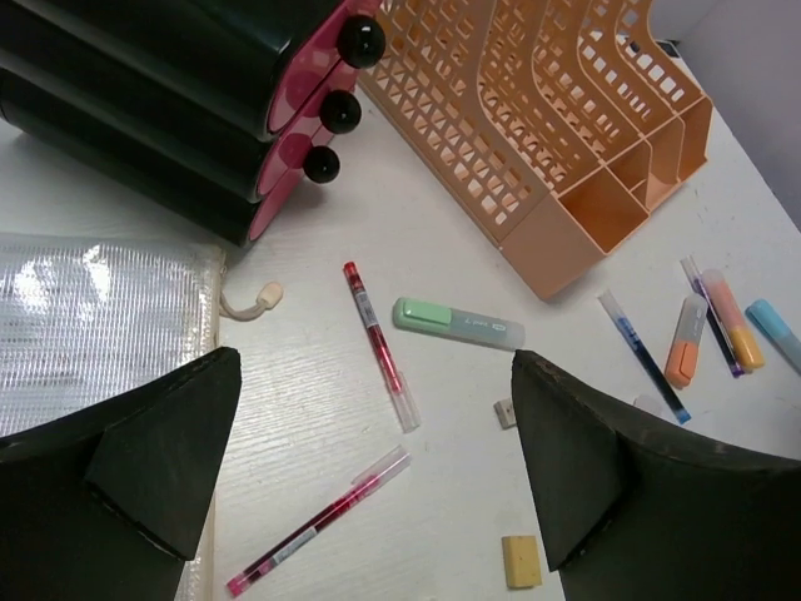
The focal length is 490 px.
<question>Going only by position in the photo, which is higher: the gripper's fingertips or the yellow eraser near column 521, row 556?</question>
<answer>The gripper's fingertips</answer>
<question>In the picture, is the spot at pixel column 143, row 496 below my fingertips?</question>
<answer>Yes</answer>
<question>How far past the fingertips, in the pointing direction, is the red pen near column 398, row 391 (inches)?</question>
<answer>4.1 inches</answer>
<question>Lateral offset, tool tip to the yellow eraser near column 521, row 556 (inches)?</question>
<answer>3.8 inches right</answer>
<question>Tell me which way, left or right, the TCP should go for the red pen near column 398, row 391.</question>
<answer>Right</answer>
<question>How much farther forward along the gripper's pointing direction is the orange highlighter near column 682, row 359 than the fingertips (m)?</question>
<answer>0.180 meters</answer>
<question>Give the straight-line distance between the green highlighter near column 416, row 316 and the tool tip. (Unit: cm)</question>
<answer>24.7 centimeters</answer>
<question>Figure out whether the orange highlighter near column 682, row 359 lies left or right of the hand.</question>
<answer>Right</answer>
